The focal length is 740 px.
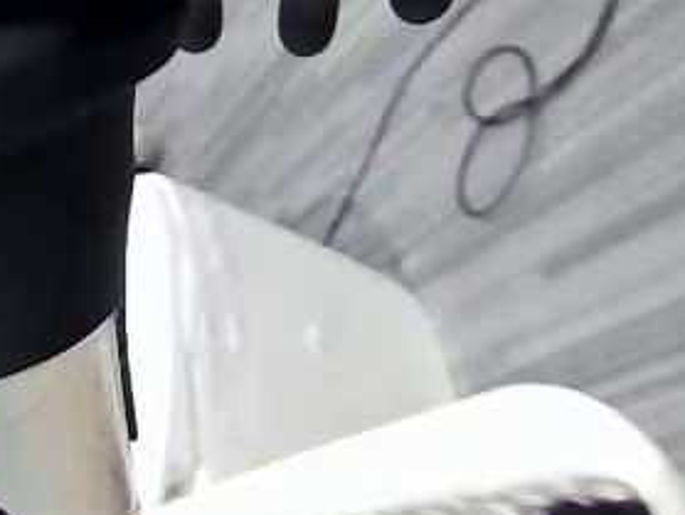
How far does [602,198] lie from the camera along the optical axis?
33.78 inches

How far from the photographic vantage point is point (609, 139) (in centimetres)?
86.2

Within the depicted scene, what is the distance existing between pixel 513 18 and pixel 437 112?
0.152 metres

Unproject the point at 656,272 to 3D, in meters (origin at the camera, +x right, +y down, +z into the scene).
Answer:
(0.295, 0.013, 0.804)

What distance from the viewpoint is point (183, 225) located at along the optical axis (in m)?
0.845

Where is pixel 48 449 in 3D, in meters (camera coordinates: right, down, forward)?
(-0.026, 0.017, 0.064)

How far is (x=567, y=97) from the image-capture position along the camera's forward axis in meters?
0.908

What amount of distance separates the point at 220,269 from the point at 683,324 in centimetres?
45.6

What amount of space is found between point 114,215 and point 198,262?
2.560ft

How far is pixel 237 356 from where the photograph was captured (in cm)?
79.2

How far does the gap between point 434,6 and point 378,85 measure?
1.012m

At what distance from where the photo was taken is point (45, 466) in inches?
2.55

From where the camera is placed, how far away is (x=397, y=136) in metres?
1.120

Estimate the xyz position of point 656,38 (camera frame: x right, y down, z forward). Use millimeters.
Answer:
(312, -225, 835)

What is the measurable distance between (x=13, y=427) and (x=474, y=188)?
3.138ft

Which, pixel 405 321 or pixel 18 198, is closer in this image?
pixel 18 198

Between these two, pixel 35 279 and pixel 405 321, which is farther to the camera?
pixel 405 321

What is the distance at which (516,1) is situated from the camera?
98.2cm

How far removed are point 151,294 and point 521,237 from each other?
1.439ft

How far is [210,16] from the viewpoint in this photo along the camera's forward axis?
6.47 inches
